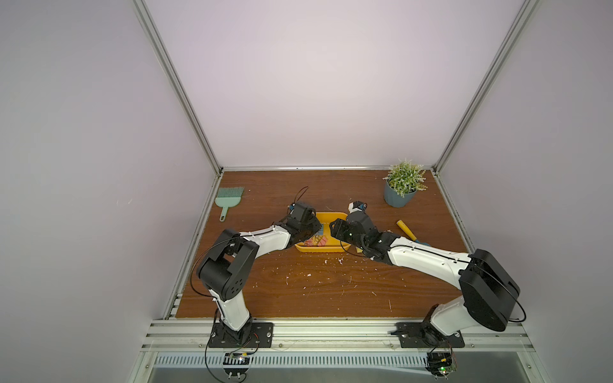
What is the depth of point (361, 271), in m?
0.883
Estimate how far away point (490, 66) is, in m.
0.867
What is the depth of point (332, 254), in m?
0.932
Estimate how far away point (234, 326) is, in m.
0.617
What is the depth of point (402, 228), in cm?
98.9
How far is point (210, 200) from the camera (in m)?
1.168
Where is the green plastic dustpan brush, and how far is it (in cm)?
(227, 197), 112.2 cm
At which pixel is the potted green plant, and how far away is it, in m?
(404, 179), 0.957 m
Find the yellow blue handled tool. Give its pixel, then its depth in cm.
(400, 223), 99.9 cm
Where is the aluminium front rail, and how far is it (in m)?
(333, 333), 0.762 m
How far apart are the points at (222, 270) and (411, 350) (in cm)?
63.7
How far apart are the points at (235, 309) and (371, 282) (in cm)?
49.1
